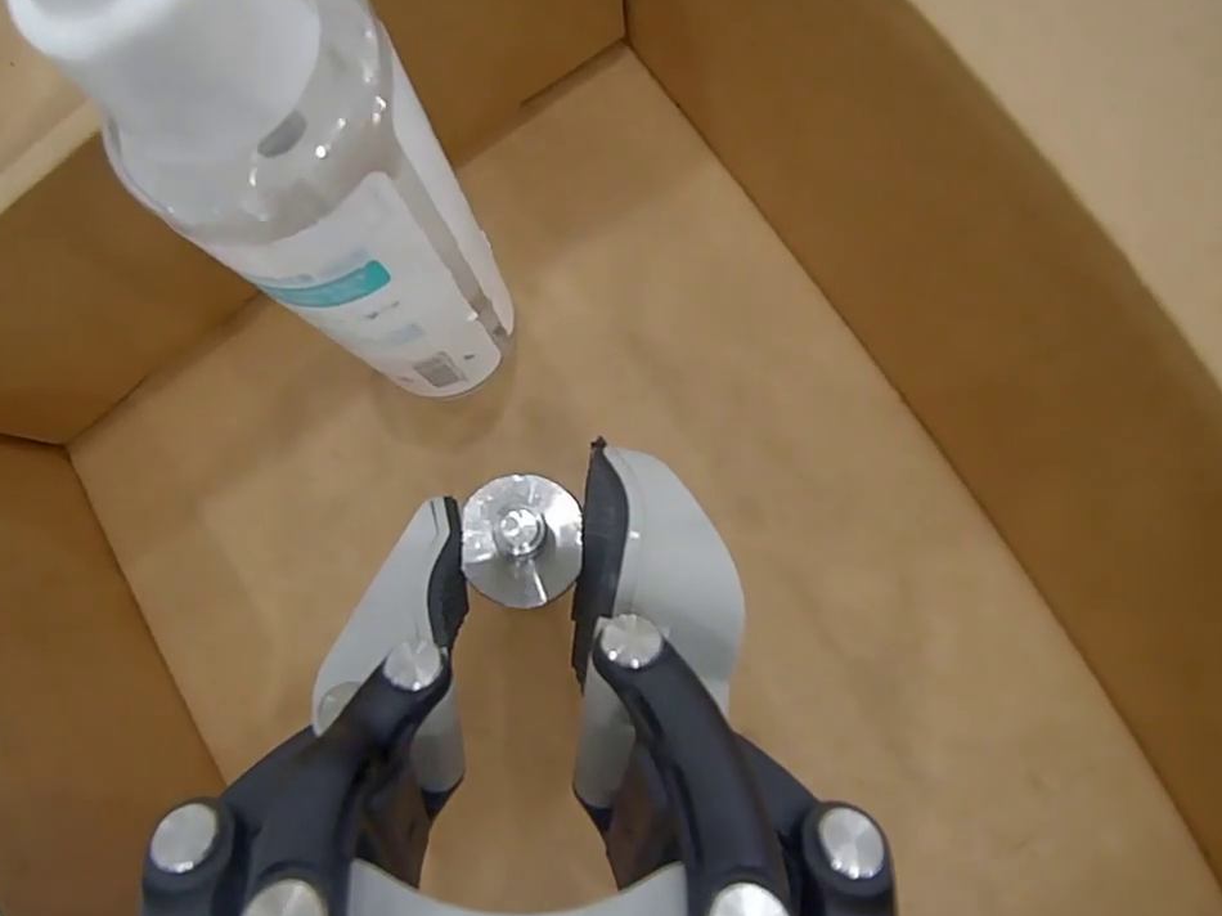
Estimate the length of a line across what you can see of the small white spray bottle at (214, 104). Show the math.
Physical size ~ 3.9 cm
Endpoints: (117, 171), (366, 0)
Size in the image = sqrt((366 - 117)**2 + (171 - 0)**2) = 302 px
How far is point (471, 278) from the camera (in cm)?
12.2
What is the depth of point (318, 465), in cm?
17.0
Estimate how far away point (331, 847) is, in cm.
6.4
